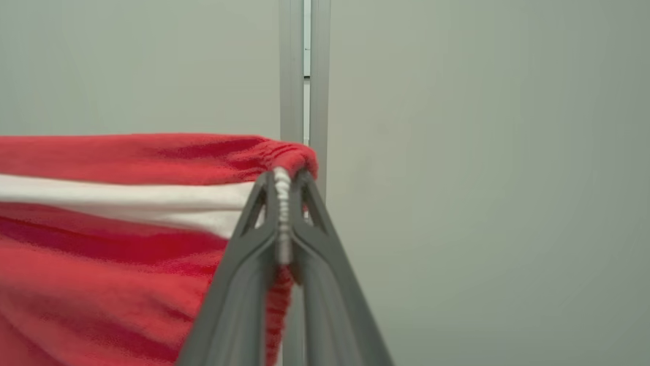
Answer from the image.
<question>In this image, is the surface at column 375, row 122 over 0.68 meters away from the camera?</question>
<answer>No</answer>
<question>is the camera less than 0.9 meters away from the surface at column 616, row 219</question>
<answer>Yes</answer>
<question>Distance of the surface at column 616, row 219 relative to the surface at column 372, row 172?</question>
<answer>~0.276 meters</answer>
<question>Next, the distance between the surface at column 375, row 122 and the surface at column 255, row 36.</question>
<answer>~0.203 meters</answer>
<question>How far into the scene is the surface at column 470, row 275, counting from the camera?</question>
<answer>~0.498 meters</answer>
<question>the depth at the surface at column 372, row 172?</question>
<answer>~0.492 meters</answer>
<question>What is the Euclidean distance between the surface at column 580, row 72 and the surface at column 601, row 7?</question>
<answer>~0.072 meters</answer>
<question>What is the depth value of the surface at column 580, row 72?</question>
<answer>~0.429 meters</answer>
